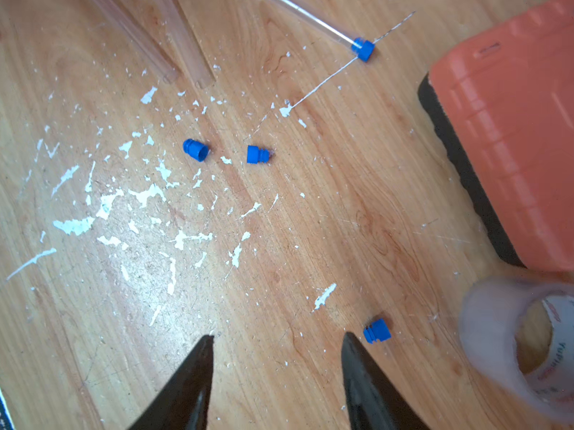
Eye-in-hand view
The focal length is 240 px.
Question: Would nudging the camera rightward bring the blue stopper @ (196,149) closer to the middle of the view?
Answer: no

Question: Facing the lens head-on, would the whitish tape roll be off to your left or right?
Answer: left

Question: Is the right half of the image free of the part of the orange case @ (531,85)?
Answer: no

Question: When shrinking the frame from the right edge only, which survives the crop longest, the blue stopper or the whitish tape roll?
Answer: the blue stopper

